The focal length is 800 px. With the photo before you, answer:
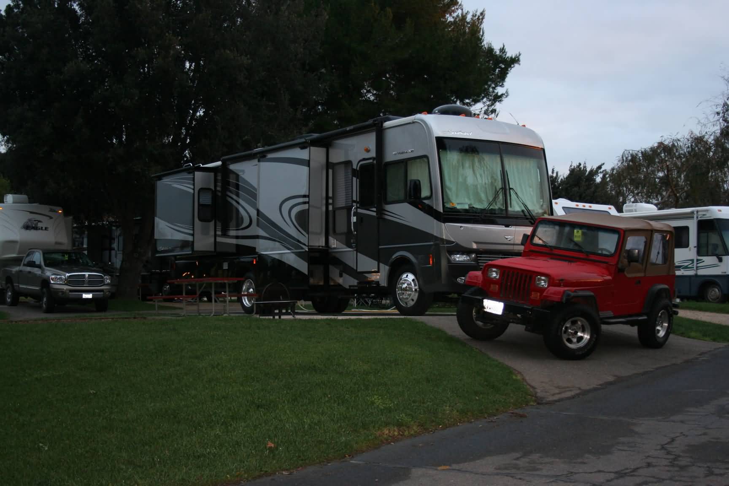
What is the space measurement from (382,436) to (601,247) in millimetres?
6075

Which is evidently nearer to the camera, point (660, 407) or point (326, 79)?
point (660, 407)

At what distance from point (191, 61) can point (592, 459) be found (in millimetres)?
22314

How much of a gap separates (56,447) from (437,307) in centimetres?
1481

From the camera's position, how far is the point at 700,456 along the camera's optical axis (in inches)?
269

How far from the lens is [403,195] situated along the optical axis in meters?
14.5

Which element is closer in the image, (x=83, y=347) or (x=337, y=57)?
(x=83, y=347)

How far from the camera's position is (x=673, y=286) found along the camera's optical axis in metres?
13.5

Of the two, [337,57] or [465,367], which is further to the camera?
[337,57]

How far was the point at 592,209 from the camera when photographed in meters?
25.3

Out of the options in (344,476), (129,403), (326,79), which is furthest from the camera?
(326,79)

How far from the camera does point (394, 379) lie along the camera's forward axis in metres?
9.38

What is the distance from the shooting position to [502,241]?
46.4ft

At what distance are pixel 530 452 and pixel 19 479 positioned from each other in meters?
4.30

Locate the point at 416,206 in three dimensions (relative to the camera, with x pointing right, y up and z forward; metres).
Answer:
(0.92, 0.65, 14.15)

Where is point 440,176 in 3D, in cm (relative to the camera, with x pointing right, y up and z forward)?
(132, 116, 1387)

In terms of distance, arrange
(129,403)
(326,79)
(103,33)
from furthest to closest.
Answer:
1. (326,79)
2. (103,33)
3. (129,403)

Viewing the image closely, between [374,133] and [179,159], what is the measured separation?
12824mm

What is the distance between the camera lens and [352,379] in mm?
9227

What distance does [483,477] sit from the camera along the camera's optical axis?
6.41 metres

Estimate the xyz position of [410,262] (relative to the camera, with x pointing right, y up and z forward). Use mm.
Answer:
(826, -354, 14453)

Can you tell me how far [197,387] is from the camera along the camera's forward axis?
870 centimetres

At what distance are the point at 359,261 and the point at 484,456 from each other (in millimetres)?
8739
